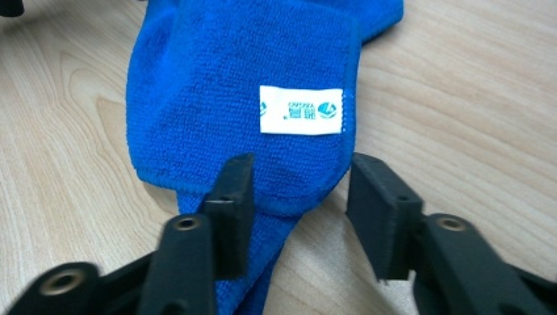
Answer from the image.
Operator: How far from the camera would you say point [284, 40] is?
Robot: approx. 13.5cm
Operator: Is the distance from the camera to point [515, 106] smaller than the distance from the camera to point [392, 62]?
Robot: yes
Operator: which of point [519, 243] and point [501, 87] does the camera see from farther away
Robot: point [501, 87]
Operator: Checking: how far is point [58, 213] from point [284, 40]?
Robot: approx. 14.4cm
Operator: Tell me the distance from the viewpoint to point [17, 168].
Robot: approx. 16.5cm
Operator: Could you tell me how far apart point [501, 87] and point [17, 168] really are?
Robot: approx. 26.8cm
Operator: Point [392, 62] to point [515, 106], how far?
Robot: approx. 6.3cm
